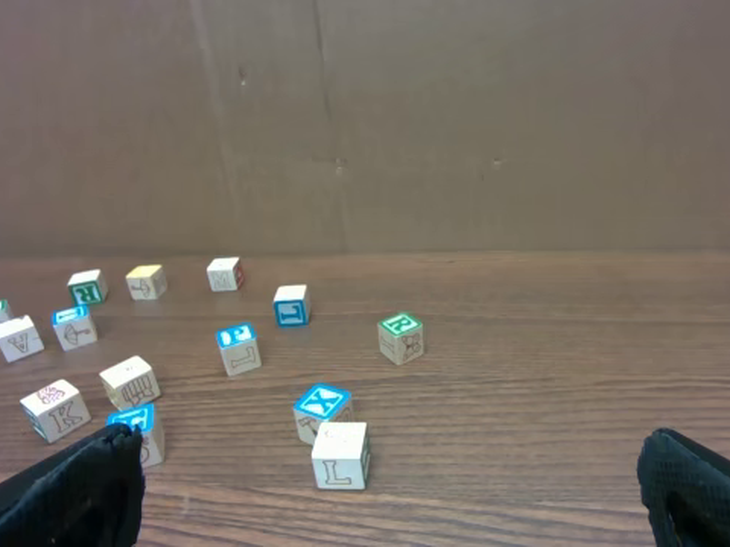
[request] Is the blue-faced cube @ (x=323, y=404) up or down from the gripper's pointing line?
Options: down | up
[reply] down
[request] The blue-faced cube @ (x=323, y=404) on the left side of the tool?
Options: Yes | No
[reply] Yes
